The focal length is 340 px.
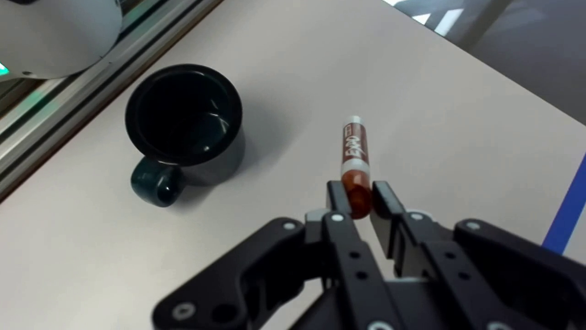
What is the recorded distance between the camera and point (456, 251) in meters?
0.099

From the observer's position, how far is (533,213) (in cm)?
39.0

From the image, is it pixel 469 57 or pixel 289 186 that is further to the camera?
pixel 469 57

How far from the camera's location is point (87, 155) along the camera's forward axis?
0.379 meters

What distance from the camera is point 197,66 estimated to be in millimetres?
318

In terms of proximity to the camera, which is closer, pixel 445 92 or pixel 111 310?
pixel 111 310

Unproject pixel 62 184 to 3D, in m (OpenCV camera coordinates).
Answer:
(-0.253, 0.020, 0.367)

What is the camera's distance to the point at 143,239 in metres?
0.355

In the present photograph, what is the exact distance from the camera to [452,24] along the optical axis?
0.522 m

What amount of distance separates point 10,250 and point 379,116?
0.429 metres

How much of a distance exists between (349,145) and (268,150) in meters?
0.213

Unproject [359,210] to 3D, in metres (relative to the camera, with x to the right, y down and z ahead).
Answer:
(0.031, 0.021, 0.160)

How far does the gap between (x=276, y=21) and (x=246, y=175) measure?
8.62 inches

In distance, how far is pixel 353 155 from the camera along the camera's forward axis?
0.182 m

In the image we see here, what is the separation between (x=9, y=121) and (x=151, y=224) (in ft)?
0.581

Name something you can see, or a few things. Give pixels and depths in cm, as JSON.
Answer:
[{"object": "marker", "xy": [355, 146], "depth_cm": 18.9}, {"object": "cup", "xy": [219, 155], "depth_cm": 28.9}]

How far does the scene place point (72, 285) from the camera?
337mm

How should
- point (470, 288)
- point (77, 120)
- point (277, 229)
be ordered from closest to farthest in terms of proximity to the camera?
point (470, 288) → point (277, 229) → point (77, 120)
